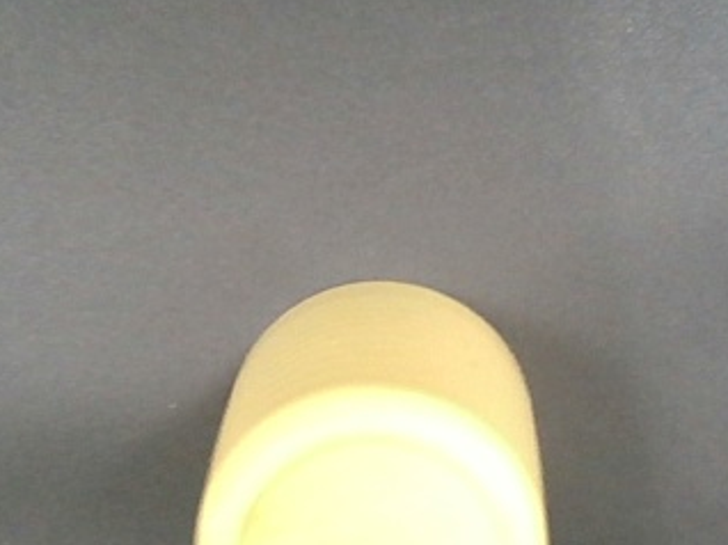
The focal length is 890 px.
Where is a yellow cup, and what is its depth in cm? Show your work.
Position in the image: (374, 518)
Opposite edges: (200, 500), (543, 500)
Size in the image = 543 − 200 = 343 px
Actual size ≈ 5.7 cm
Depth = focal length × actual size ÷ size in the image = 890 × 5.7 ÷ 343 = 14.8 cm
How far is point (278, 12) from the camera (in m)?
0.206
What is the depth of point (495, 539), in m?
0.140
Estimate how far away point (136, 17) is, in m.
0.206
